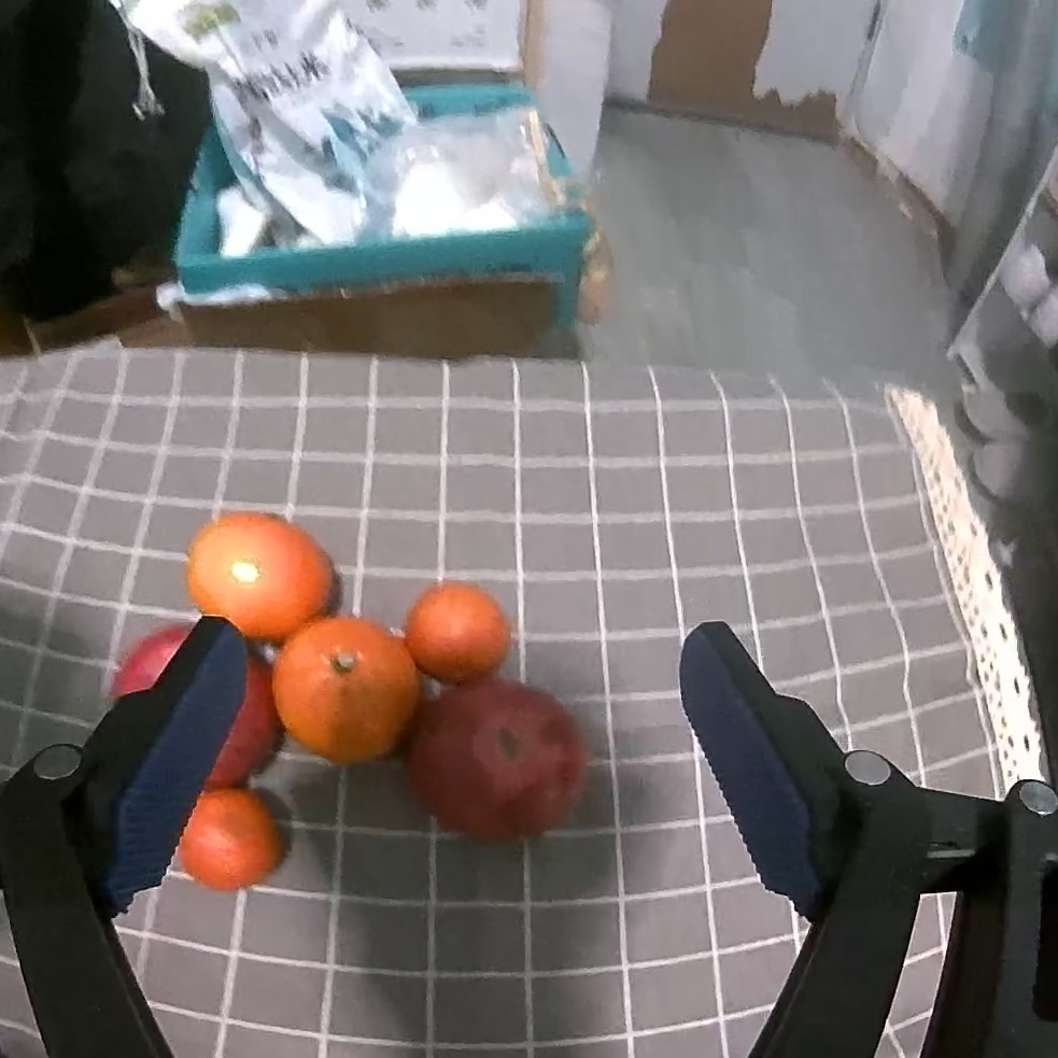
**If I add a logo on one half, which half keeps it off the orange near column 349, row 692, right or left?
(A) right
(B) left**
A

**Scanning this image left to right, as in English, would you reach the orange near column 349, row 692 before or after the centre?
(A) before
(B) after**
A

